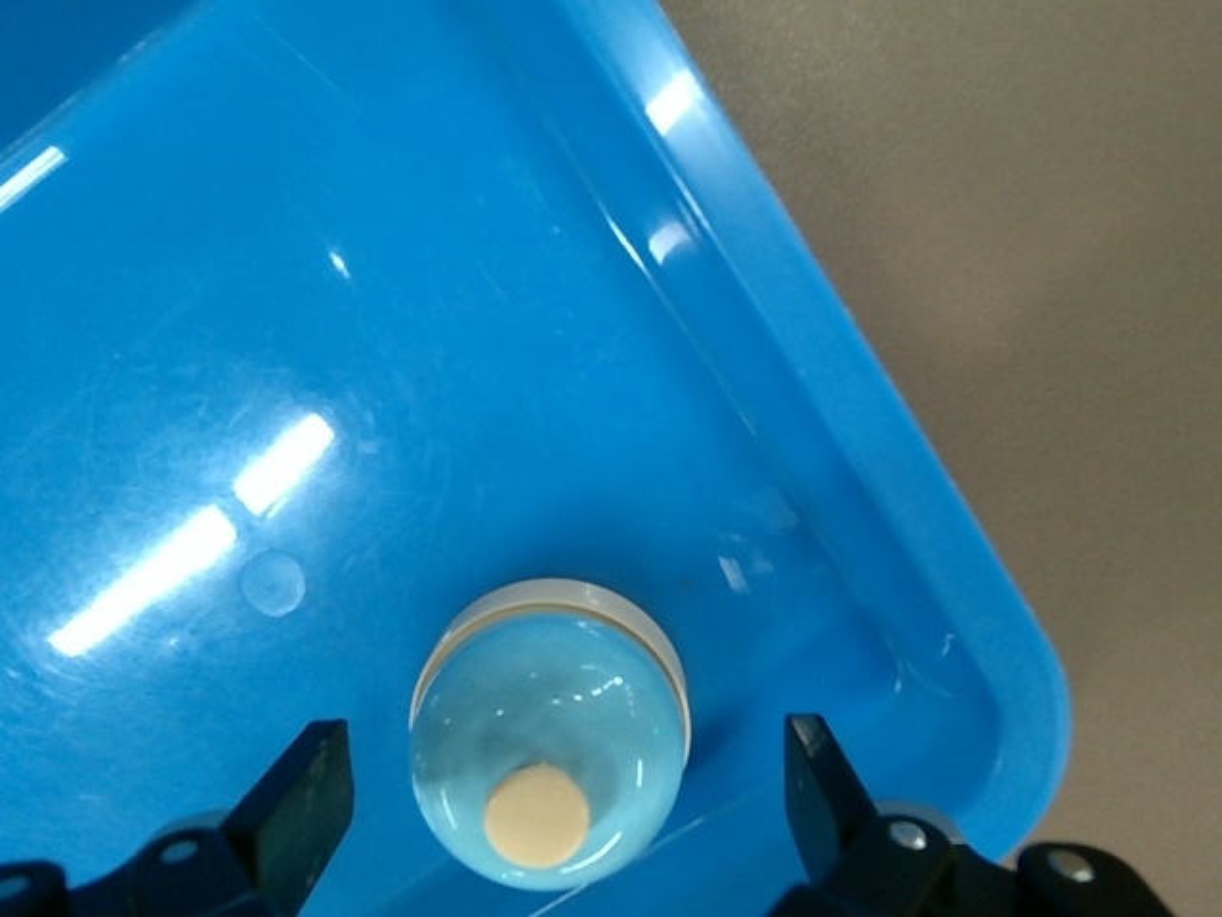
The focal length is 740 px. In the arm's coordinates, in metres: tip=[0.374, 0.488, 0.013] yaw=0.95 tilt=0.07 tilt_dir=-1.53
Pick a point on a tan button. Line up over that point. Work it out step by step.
Tan button: pixel (537, 820)
Going straight down, the gripper lands at: (566, 730)
Error right in the picture ≈ -0.003 m
Error up in the picture ≈ -0.006 m
Picture right, in the arm's axes = (cos(yaw), sin(yaw)) = (cos(0.95), sin(0.95)) = (0.582, 0.813)
Picture up, in the arm's axes = (-sin(yaw), cos(yaw)) = (-0.813, 0.582)
Move = error right × picture right + error up × picture up = -0.003 × (0.582, 0.813) + (-0.006) × (-0.813, 0.582) = (0.003, -0.006) m
Goal = tip + move = (0.374, 0.488) + (0.003, -0.006) = (0.377, 0.482) m
Length of the move = √(0.003² + (-0.006)²) = 0.007 m
Lined up before the move (within 0.02 m)? 0.007 < 0.02, so yes
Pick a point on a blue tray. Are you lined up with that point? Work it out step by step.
Blue tray: pixel (862, 440)
Going straight down, the gripper lands at: (566, 730)
Error right in the picture ≈ 0.058 m
Error up in the picture ≈ 0.066 m
Picture right, in the arm's axes = (cos(yaw), sin(yaw)) = (cos(0.95), sin(0.95)) = (0.582, 0.813)
Picture up, in the arm's axes = (-sin(yaw), cos(yaw)) = (-0.813, 0.582)
Move = error right × picture right + error up × picture up = 0.058 × (0.582, 0.813) + 0.066 × (-0.813, 0.582) = (-0.020, 0.086) m
Goal = tip + move = (0.374, 0.488) + (-0.020, 0.086) = (0.354, 0.574) m
Length of the move = √((-0.020)² + 0.086²) = 0.088 m
Lined up (within 0.02 m)? 0.088 ≥ 0.02, so no
